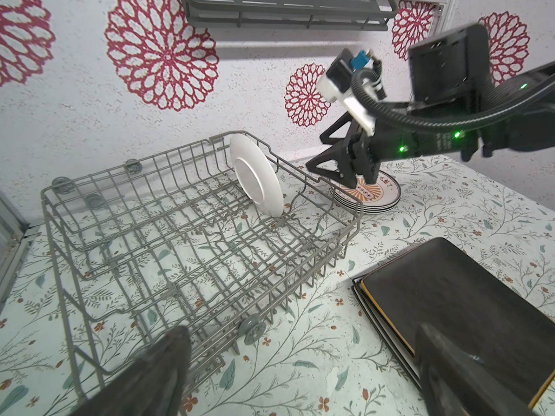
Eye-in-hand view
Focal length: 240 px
Q1. How far should the hand move laterally to line up with the round white plate seen at [253, 171] (inches)? Round it. Just the number. Use signs: + is left.
A1. +4

Q2. Give me the range from the camera to the round white plate seen at [253, 171]. I need it in inches. Round it. Just the number.
A2. 17

